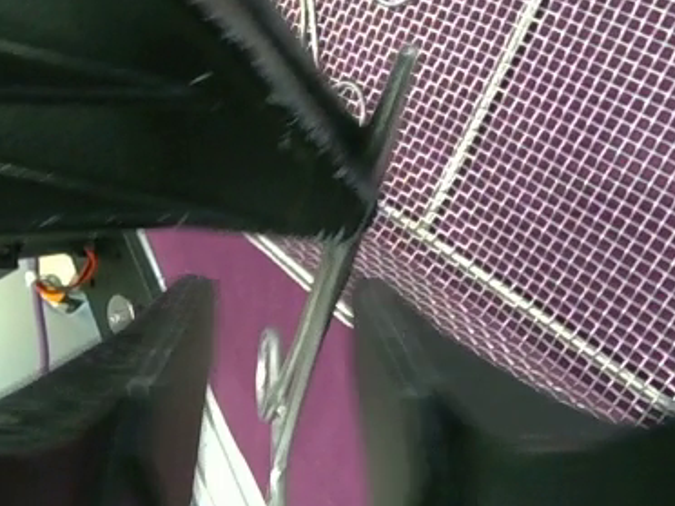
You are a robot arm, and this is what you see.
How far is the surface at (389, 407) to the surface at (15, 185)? Around 60 mm, point to point.
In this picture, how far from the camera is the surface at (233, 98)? It's about 93 mm away.
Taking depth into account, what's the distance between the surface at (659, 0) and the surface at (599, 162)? My estimate is 61 mm.
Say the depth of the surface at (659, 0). I'd say 253 mm.
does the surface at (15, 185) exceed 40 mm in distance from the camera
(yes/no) Yes
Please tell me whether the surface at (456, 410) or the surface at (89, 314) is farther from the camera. The surface at (89, 314), I'd say.
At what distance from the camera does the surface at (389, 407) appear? The camera is 94 mm from the surface at (389, 407).
